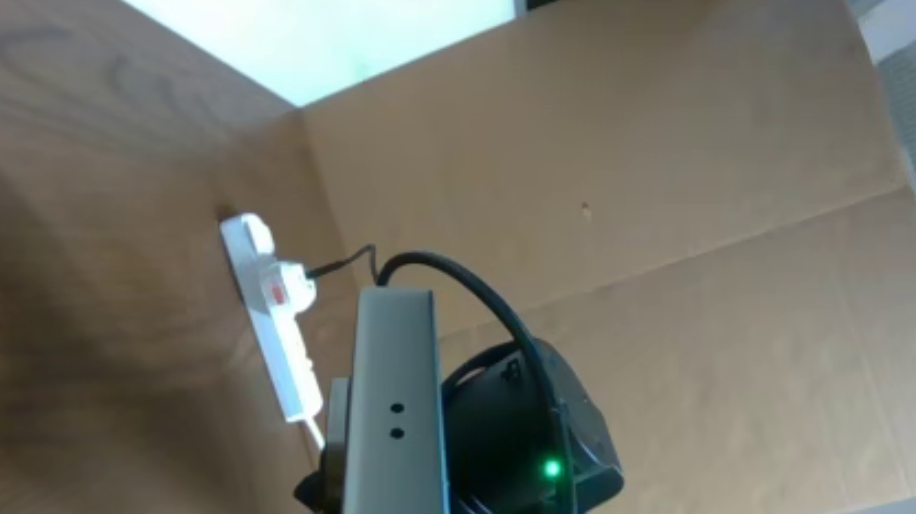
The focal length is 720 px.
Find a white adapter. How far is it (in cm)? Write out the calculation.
Pixel: (277, 288)
Edges: (251, 213), (319, 408)
Span in pixels = √((319 − 251)² + (408 − 213)²) = 207 px
Real span ≈ 20.9 cm
Depth = focal length × real span / span in pixels = 720 × 20.9 / 207 = 72.7 cm
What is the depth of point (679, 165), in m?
1.01
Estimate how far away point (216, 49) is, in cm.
83.2
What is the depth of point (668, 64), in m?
1.00
